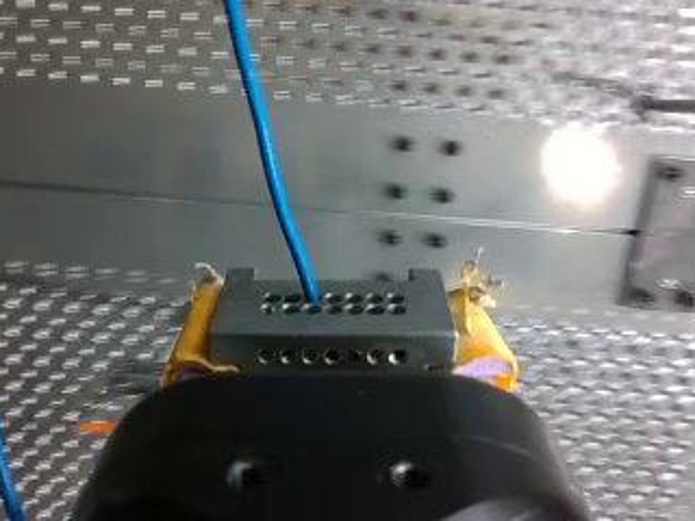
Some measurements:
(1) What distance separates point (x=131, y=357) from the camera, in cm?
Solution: 44.7 cm.
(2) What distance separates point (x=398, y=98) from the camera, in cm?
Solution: 40.9 cm.
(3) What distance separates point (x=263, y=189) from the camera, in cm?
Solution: 42.1 cm.
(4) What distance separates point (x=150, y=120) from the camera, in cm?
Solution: 40.9 cm.
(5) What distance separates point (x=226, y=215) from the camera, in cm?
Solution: 42.4 cm.
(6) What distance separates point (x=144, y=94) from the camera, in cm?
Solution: 40.6 cm.
